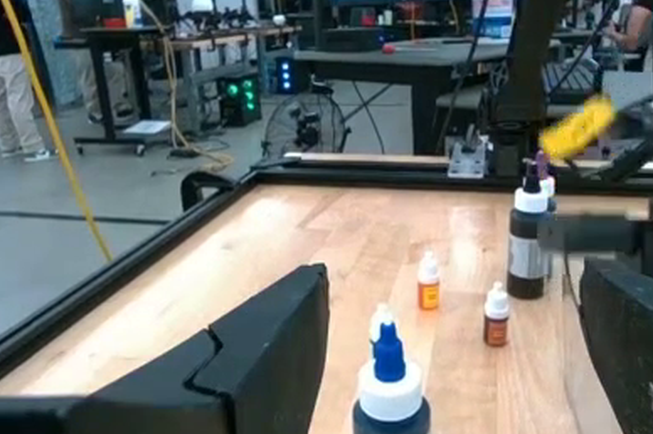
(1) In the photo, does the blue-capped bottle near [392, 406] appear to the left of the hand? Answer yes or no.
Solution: Yes
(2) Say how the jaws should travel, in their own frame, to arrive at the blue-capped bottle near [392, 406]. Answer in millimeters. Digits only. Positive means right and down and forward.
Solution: (-14, 111, 84)
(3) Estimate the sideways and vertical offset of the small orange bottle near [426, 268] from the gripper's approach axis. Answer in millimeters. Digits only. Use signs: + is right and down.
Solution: (11, 176)
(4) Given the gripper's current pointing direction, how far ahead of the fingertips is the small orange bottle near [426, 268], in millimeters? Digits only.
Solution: 317
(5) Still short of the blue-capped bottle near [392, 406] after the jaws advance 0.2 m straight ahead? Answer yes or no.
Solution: No
